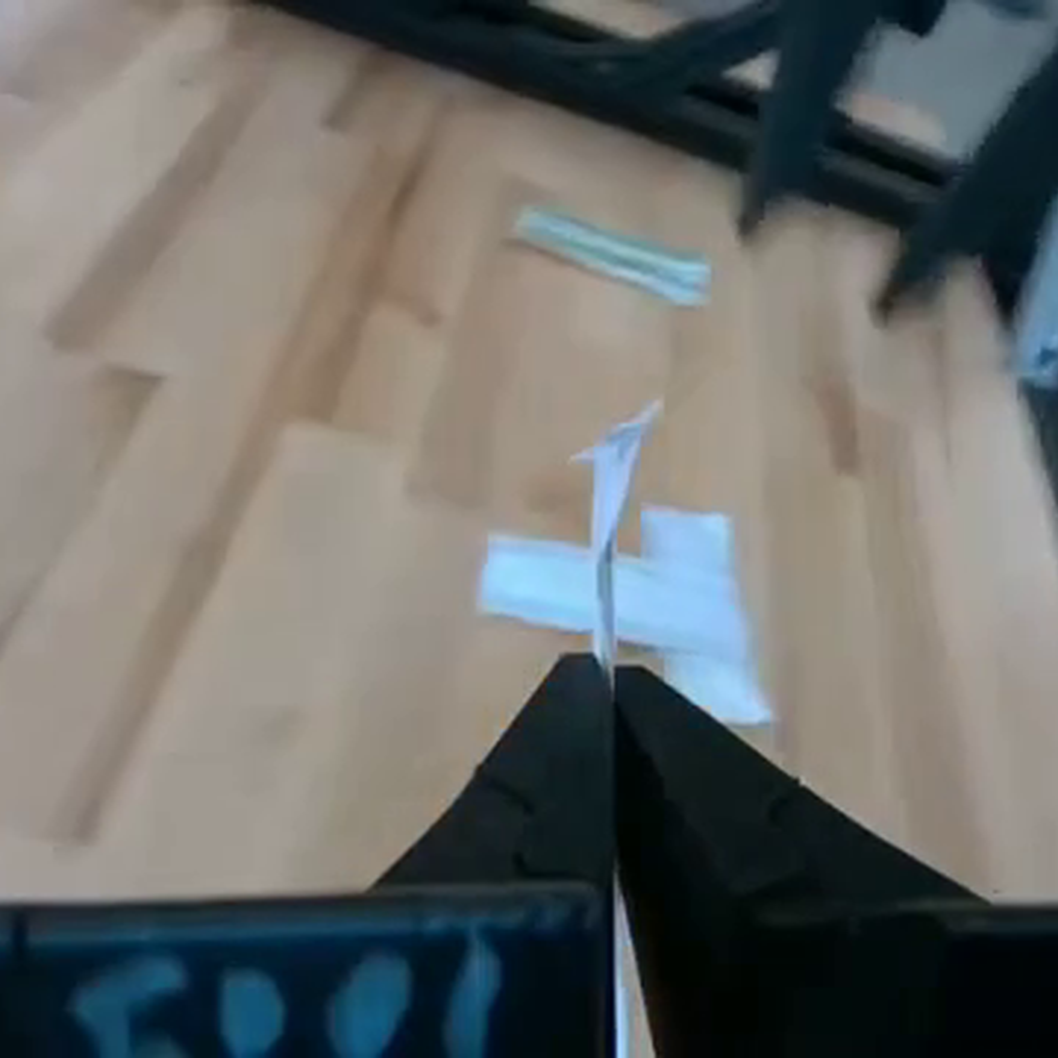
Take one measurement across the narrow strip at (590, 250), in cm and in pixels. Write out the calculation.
Real size ≈ 9.3 cm
Opposite edges: (516, 228), (708, 286)
Size in pixels = √((708 − 516)² + (286 − 228)²) = 201 px
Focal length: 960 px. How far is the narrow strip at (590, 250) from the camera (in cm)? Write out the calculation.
Depth = focal length × real size / size in pixels = 960 × 9.3 / 201 = 44.4 cm
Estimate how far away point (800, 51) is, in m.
0.118
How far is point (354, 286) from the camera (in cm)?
37.6
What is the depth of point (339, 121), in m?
0.446
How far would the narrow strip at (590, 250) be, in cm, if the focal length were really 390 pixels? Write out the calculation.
Depth = focal length × real size / size in pixels = 390 × 9.3 / 201 = 18.0 cm
